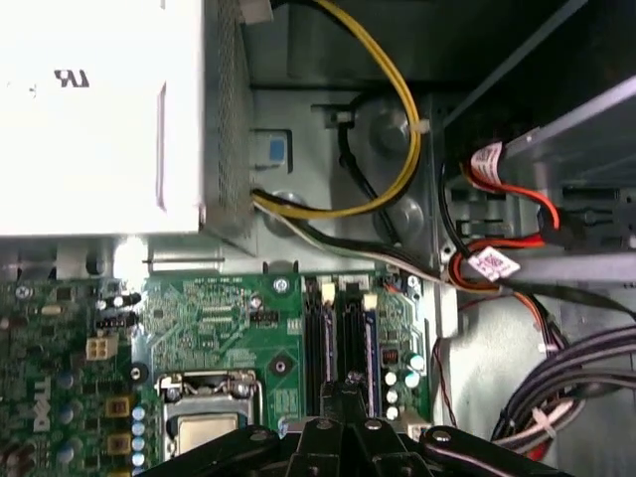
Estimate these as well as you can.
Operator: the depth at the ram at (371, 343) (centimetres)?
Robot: about 20 centimetres
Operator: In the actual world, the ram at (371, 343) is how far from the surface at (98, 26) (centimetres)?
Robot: about 17 centimetres
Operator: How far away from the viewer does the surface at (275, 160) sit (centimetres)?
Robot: about 23 centimetres
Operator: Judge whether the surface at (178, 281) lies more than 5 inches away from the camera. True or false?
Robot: true
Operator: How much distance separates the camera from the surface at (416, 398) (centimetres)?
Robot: about 21 centimetres
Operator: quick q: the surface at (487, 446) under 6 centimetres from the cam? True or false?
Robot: false
